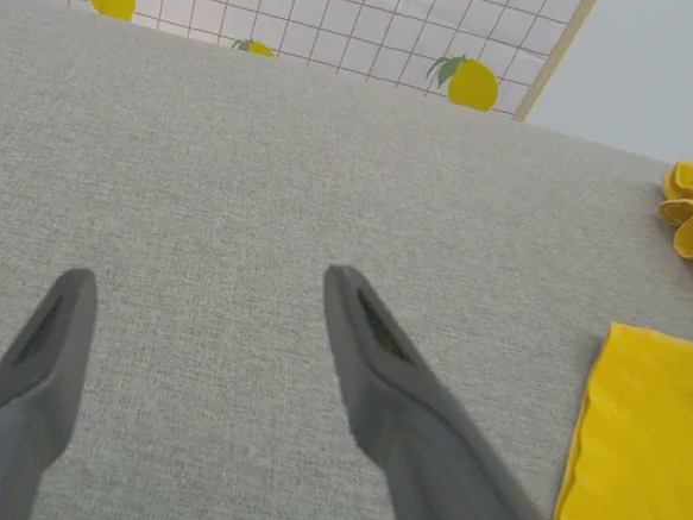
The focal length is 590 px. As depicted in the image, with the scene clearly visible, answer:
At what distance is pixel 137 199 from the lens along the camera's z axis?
0.761ft

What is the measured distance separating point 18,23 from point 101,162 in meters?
0.17

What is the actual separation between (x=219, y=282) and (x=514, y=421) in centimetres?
11.2

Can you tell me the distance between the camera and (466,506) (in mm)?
68

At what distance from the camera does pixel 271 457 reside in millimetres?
174

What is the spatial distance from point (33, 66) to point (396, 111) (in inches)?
9.01

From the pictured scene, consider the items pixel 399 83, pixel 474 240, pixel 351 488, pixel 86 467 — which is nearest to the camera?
pixel 86 467

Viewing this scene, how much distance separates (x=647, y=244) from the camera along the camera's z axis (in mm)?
352

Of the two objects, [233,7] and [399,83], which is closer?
[233,7]

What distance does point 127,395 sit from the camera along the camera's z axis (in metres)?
0.17

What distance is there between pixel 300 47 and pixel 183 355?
0.80 m

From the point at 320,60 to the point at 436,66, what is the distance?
17.6cm

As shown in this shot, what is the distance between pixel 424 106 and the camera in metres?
0.42

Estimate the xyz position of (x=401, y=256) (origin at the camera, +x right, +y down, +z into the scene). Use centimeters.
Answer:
(2.3, -0.2, 26.3)

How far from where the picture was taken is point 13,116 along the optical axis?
247mm

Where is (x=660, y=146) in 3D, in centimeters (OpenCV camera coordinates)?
(55.4, -20.7, 120.7)

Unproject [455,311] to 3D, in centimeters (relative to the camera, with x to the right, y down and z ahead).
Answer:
(4.2, 2.0, 25.0)

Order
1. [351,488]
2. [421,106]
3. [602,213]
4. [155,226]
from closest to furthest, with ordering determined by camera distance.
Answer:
[351,488], [155,226], [602,213], [421,106]

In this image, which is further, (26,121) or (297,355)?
(26,121)

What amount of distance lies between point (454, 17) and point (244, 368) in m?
0.83

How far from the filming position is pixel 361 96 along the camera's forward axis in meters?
0.40

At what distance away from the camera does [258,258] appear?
0.23m

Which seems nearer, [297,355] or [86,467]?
[86,467]
